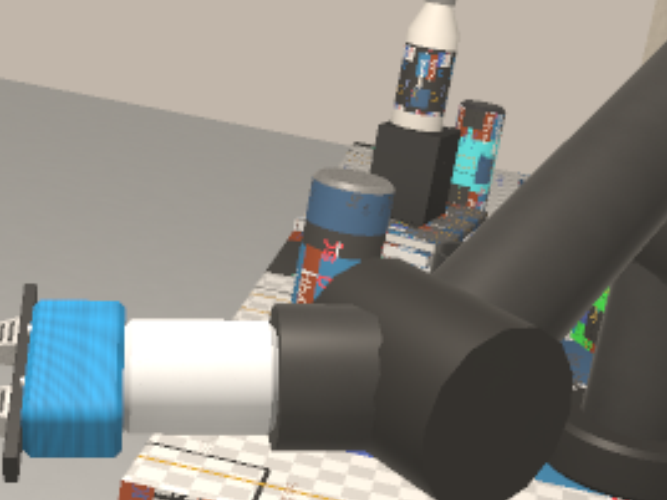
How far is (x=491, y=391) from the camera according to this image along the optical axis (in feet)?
1.803

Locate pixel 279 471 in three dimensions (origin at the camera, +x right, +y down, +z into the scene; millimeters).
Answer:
(-32, 132, 789)

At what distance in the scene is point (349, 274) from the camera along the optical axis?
602 mm

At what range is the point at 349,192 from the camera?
102.0 cm

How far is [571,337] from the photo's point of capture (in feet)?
3.794

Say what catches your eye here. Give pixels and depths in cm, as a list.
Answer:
- can (476,152): 149.8 cm
- bottle (426,63): 125.9 cm

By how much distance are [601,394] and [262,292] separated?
0.358 metres

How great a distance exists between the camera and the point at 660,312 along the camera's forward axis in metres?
0.830

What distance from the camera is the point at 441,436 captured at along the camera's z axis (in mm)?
540

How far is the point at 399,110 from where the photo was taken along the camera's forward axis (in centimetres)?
128.0

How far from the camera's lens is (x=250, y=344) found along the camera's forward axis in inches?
22.12

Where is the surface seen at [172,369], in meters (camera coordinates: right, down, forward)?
(-0.067, 0.050, 0.552)
